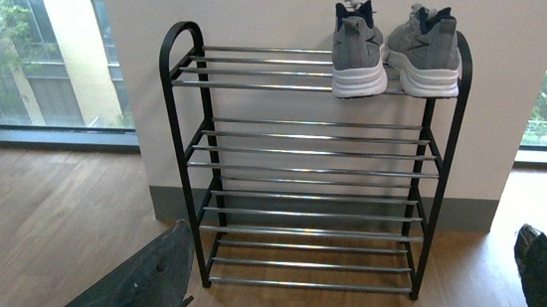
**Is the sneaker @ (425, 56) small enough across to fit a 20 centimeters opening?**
Yes

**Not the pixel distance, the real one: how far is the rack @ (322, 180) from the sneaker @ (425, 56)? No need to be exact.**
Somewhere around 0.43 meters.

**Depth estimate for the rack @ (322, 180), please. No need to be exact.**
Estimated at 0.92 meters.

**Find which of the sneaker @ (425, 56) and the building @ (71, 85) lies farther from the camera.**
I think the building.

